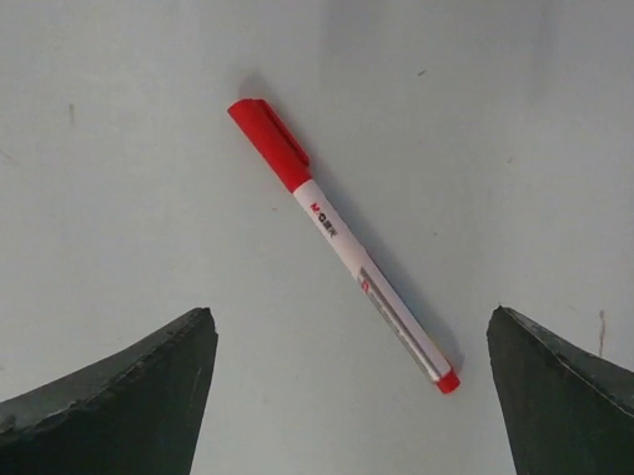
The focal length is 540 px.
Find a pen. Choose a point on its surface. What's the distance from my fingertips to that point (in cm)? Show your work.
Where the fingertips would meet: pixel (351, 317), depth ~ 14.9 cm
Pen: pixel (251, 112), depth ~ 21.1 cm
Forward = object depth - fingertip depth = 21.1 - 14.9 = 6.2 cm
Right of the fingertips ~ -4.0 cm
Down from the fingertips ~ -7.3 cm
Total distance = sqrt(forward**2 + right**2 + down**2) = sqrt(6.2**2 + (-4.0)**2 + (-7.3)**2) = 10.4 cm
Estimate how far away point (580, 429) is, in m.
0.09
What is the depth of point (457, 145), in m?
0.20
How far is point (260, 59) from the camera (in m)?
0.21
